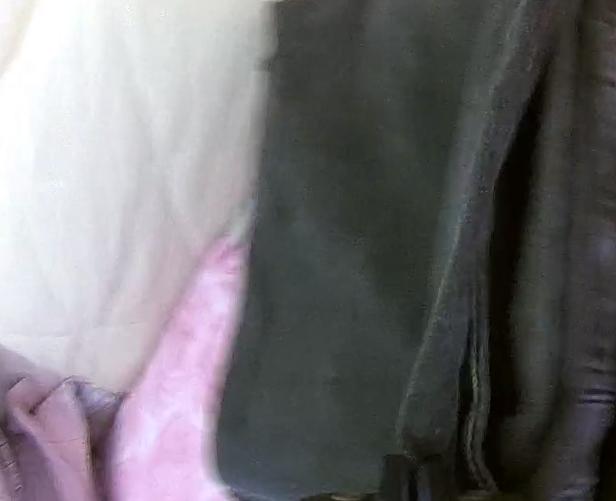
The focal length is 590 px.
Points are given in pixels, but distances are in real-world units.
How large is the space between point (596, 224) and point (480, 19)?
137 millimetres

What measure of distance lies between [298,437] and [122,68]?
0.367 metres

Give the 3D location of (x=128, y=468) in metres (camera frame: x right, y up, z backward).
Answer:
(-0.213, -0.236, -0.620)

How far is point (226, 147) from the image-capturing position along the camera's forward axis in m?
0.506

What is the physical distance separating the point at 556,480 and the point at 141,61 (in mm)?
449

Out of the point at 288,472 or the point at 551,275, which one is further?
the point at 288,472

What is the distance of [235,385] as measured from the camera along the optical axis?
0.944ft

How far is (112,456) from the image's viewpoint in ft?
2.186

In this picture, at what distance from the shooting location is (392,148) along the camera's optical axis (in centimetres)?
27.7

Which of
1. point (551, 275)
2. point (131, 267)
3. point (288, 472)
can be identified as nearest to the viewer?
point (551, 275)

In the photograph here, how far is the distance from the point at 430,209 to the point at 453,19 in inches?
4.35

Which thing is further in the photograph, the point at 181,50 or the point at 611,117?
the point at 181,50

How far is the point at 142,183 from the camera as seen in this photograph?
1.727 ft

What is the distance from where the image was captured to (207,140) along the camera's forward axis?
503 millimetres

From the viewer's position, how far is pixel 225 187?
52.9 centimetres

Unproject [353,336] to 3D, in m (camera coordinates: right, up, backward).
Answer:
(0.018, -0.035, -0.241)

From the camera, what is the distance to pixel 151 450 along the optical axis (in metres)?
0.584

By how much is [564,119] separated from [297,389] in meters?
0.156

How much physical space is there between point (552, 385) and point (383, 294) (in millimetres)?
94

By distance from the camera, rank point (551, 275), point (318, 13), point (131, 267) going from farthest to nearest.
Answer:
point (131, 267) > point (318, 13) > point (551, 275)

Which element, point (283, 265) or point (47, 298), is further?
point (47, 298)

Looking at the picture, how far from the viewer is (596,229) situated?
0.538ft

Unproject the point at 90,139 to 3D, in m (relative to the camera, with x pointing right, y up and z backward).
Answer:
(-0.199, 0.104, -0.508)
